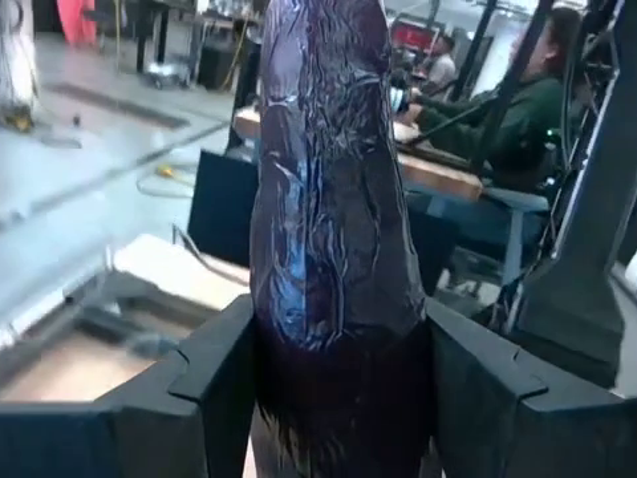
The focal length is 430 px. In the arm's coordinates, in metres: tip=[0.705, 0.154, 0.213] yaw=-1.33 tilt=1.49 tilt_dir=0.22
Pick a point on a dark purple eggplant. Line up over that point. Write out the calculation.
Dark purple eggplant: at (335, 226)
Where the gripper would land: (338, 317)
Gap right in the picture ≈ -0.009 m
Gap up in the picture ≈ -0.012 m (measured in the arm's xy plane; from this camera angle, the point appears above the landing spot)
Picture right, in the arm's axes = (cos(yaw), sin(yaw)) = (cos(-1.33), sin(-1.33)) = (0.238, -0.971)
Picture up, in the arm's axes = (-sin(yaw), cos(yaw)) = (0.971, 0.238)
Move = gap right × picture right + gap up × picture up = -0.009 × (0.238, -0.971) + (-0.012) × (0.971, 0.238) = (-0.014, 0.006) m
Goal = tip + move = (0.705, 0.154) + (-0.014, 0.006) = (0.691, 0.160) m
Length of the move = √((-0.014)² + 0.006²) = 0.015 m
Lined up before moving (within 0.02 m)? 0.015 < 0.02, so yes
